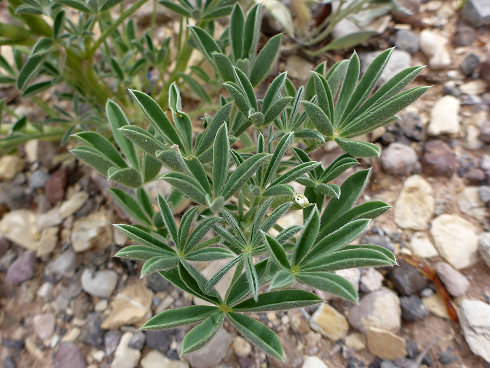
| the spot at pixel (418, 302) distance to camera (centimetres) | 24.8 |
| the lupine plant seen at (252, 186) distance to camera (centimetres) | 17.2 |
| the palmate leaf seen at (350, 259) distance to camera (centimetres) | 15.3 |
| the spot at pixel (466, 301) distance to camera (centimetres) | 24.0 |
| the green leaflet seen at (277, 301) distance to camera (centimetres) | 16.6 |
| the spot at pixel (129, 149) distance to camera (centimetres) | 20.6 |
